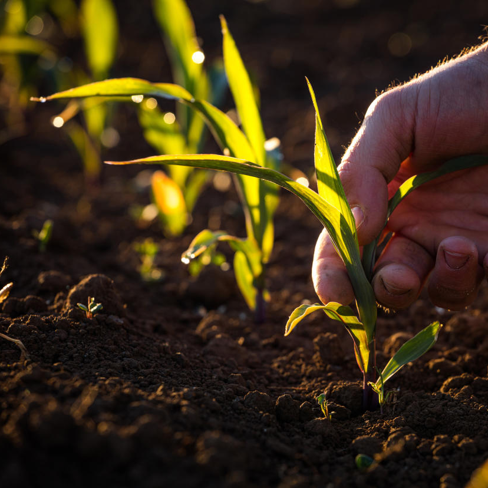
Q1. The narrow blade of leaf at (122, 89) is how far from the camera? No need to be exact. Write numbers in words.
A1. thirty-five centimetres

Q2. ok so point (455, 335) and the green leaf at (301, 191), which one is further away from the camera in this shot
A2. point (455, 335)

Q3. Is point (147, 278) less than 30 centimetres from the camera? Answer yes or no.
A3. no

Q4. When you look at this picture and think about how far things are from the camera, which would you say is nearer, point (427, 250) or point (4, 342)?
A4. point (4, 342)

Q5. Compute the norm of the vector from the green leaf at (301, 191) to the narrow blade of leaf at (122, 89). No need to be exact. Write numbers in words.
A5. twelve centimetres

